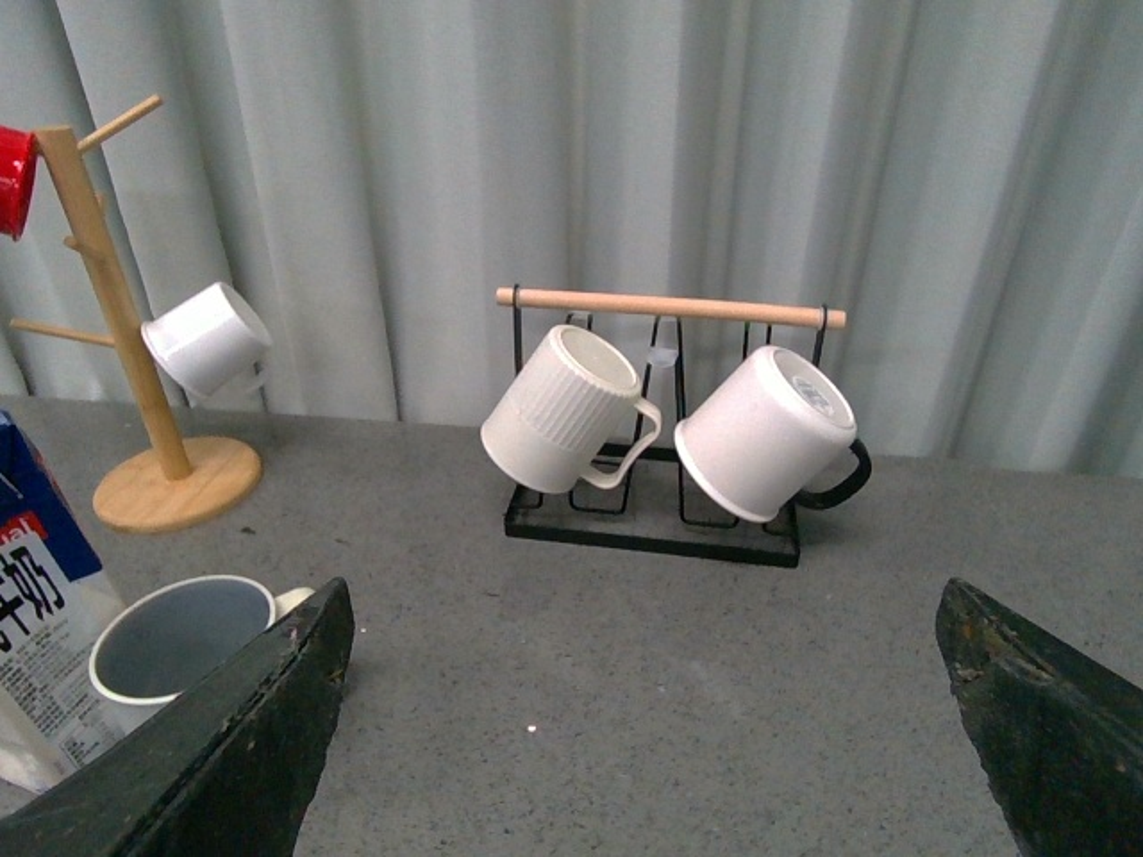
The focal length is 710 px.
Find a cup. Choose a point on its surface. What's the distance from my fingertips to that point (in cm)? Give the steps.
Where the fingertips would meet: at (628, 596), depth: about 10.0 cm
Cup: at (574, 391), depth: about 47.1 cm
Ahead = object depth - fingertip depth = 47.1 - 10.0 = 37.1 cm
Right of the fingertips: about -0.7 cm
Down from the fingertips: about -5.2 cm
Straight-line distance = sqrt(ahead^2 + right^2 + down^2) = sqrt(37.1^2 + (-0.7)^2 + (-5.2)^2) = 37.5 cm
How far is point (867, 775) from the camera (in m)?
0.383
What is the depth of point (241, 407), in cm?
74.3
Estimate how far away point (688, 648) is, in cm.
46.0
